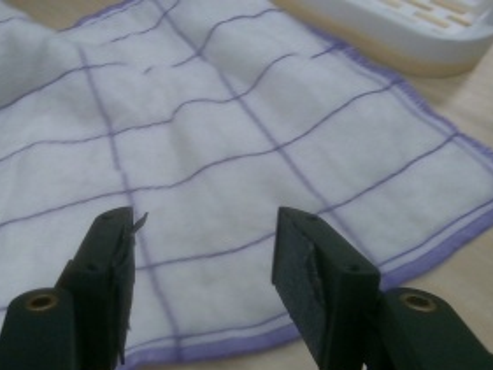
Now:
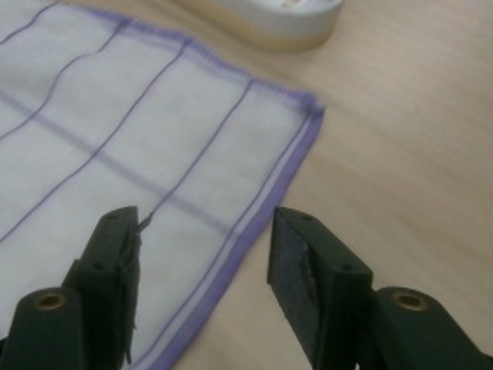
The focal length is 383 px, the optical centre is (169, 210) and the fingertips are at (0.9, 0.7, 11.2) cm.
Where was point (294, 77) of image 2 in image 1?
[446, 102]
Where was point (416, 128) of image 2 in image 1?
out of view
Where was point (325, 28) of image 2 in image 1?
[478, 53]
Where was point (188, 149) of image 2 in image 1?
[367, 176]
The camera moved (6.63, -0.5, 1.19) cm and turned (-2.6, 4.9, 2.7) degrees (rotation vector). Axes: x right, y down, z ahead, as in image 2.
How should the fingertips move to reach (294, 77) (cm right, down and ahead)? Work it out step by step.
Same point in image 1: (446, 102)
Lens distortion: small
With the camera's turn undone = (446, 102) rotated by (2.6, -4.9, -2.7) degrees = (397, 78)
Parallax in x = 397 - 294 = 103 px
Pixels from centre = 397 - 169 = 228 px
Depth = (focal length · move right - pixels from centre · move ahead) / parallax = (383 · 6.63 - 228 · 1.19) / 103 = (2539.29 - 271.32) / 103 = 2267.97 / 103 = 22.0 cm
Right of the camera = (x - centre x) · depth / focal length = (294 - 169) · 22.0 / 383 = 7.2 cm
Down from the camera = (y - centre y) · depth / focal length = (77 - 210) · 22.0 / 383 = -7.6 cm
From the fingertips = (right, down, depth) - fingertips = (7.2, -7.6, 22.0) - (0.9, 0.7, 11.2) = (6.3, -8.3, 10.8) cm
Is that point where the fingertips would close? no
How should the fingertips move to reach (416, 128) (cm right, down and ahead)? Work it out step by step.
Same point in image 1: out of view, so can't triangulate
Depth by eye ≈ 19.5 cm
Right of the camera = (x - centre x) · depth / focal length = (416 - 169) · 19.5 / 383 = 12.6 cm
Down from the camera = (y - centre y) · depth / focal length = (128 - 210) · 19.5 / 383 = -4.2 cm
From the fingertips = (right, down, depth) - fingertips = (12.6, -4.2, 19.5) - (0.9, 0.7, 11.2) = (11.7, -4.9, 8.3) cm
Is that point where the fingertips would close? no
